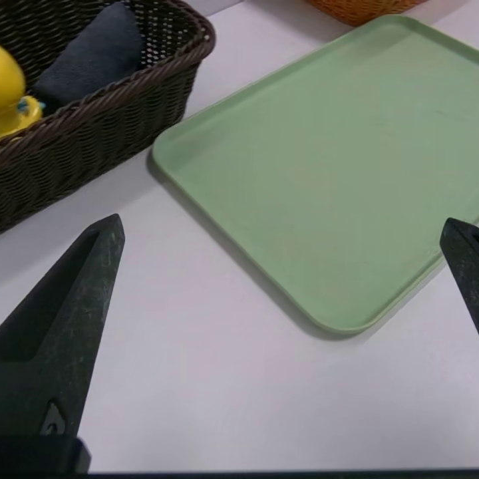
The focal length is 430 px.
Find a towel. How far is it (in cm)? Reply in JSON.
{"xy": [96, 60], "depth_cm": 39.3}
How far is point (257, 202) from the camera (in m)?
0.381
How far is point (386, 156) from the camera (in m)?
0.410
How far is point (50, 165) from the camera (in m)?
0.342
